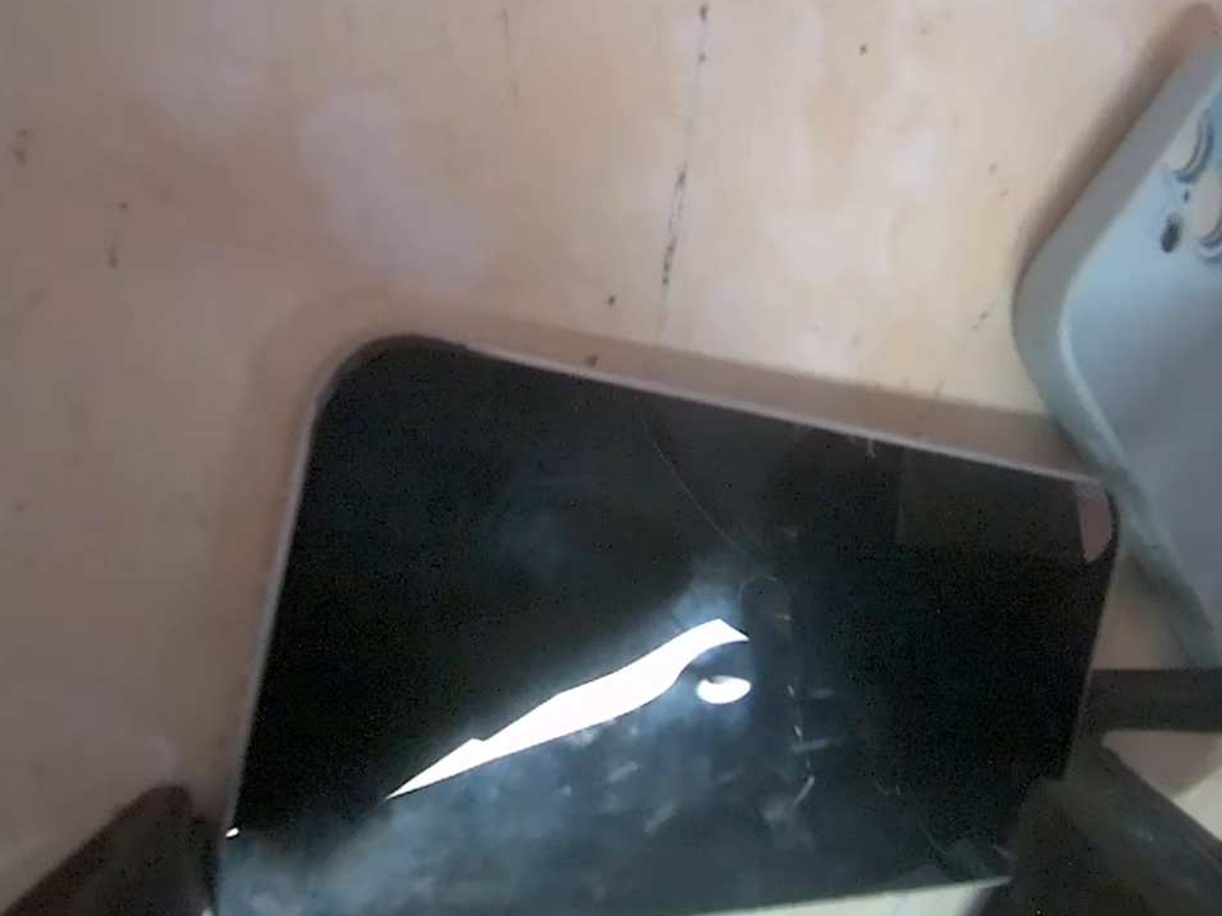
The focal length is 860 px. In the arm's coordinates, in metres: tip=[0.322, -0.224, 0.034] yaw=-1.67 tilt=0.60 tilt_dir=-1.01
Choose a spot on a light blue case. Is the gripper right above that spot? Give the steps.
Light blue case: pixel (1188, 341)
Where the gripper would land: (538, 771)
Gap right in the picture ≈ 0.149 m
Gap up in the picture ≈ 0.044 m
Picture right, in the arm's axes = (cos(yaw), sin(yaw)) = (cos(-1.67), sin(-1.67)) = (-0.099, -0.995)
Picture up, in the arm's axes = (-sin(yaw), cos(yaw)) = (0.995, -0.099)
Move = gap right × picture right + gap up × picture up = 0.149 × (-0.099, -0.995) + 0.044 × (0.995, -0.099) = (0.029, -0.153) m
Goal = tip + move = (0.322, -0.224) + (0.029, -0.153) = (0.351, -0.377) m
Distance to move = √(0.029² + (-0.153)²) = 0.156 m
Lined up (within 0.02 m)? 0.156 ≥ 0.02, so no
